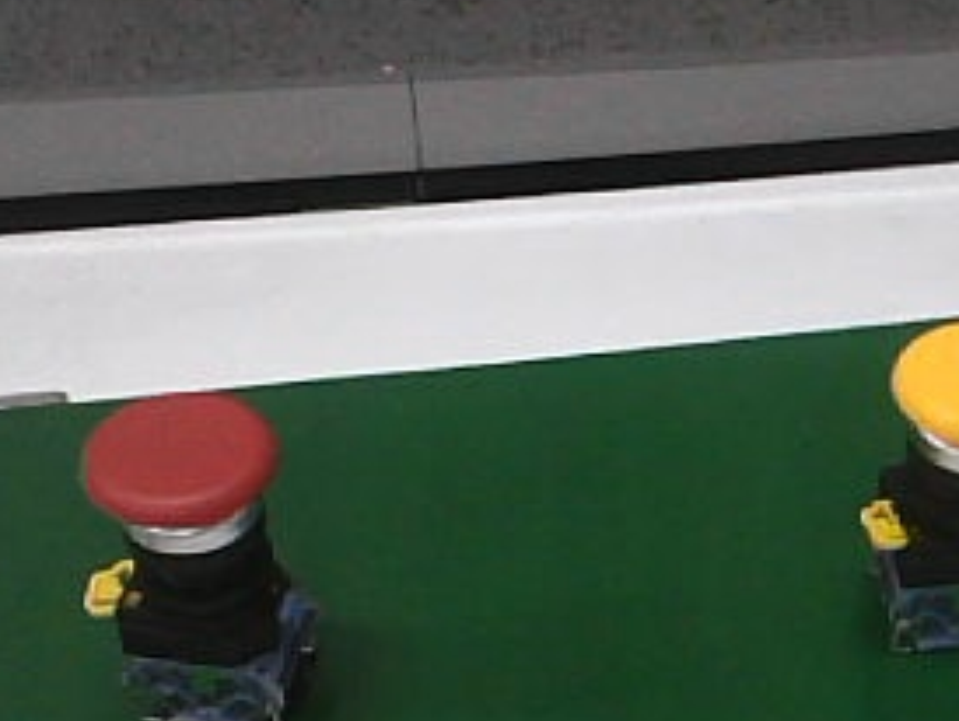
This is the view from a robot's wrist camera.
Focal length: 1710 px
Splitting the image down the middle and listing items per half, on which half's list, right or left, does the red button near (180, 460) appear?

left

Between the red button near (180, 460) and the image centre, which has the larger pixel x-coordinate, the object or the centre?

the centre

